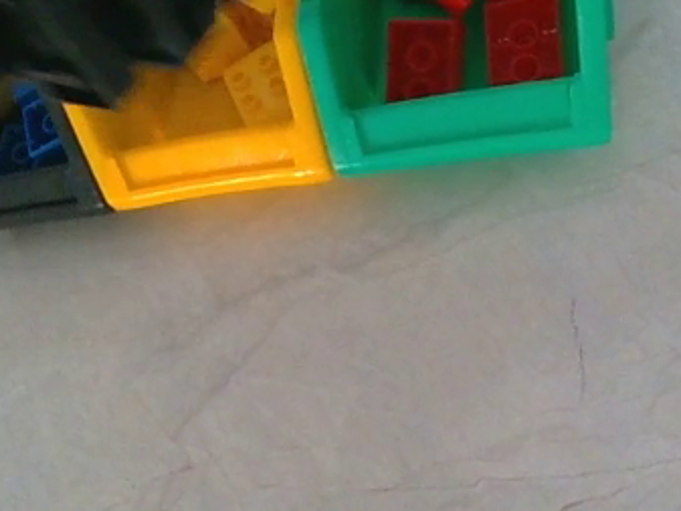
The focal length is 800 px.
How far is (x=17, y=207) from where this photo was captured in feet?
1.40

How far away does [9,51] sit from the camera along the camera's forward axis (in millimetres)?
197

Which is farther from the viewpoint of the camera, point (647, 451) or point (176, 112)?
point (176, 112)

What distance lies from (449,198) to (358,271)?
0.05 m

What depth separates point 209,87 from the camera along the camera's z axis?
1.464 ft

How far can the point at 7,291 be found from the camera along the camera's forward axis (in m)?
0.45

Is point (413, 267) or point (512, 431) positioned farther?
point (413, 267)

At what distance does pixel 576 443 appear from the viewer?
31.0 cm

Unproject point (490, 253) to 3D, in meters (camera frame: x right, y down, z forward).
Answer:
(0.067, -0.001, 0.355)

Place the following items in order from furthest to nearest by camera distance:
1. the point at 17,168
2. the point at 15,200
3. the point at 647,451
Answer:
the point at 17,168 → the point at 15,200 → the point at 647,451

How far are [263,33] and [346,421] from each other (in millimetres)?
210

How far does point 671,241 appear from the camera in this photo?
327 mm

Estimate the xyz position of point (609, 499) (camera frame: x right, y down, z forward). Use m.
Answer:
(0.105, 0.095, 0.298)

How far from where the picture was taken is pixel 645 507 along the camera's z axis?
0.958 ft

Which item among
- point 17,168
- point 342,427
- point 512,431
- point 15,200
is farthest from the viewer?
point 17,168

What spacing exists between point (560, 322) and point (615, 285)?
2.7cm

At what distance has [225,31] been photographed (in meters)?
0.42

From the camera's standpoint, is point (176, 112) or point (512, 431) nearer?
point (512, 431)

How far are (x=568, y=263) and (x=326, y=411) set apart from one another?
0.12m

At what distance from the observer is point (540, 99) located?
1.074ft

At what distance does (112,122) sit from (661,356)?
10.92 inches

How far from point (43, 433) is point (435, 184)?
0.777 feet

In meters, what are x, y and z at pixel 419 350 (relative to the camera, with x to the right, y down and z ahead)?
(0.035, 0.042, 0.350)
